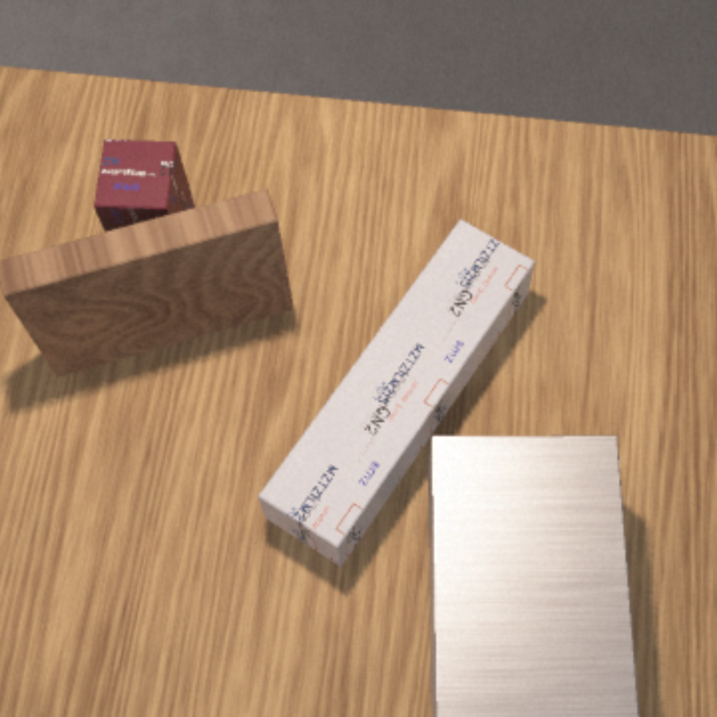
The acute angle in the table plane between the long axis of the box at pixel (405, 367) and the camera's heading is 38°.
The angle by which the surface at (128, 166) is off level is 0°.
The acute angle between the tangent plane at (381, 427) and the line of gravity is 90°.
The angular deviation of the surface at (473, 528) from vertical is 90°.
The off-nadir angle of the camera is 24°.
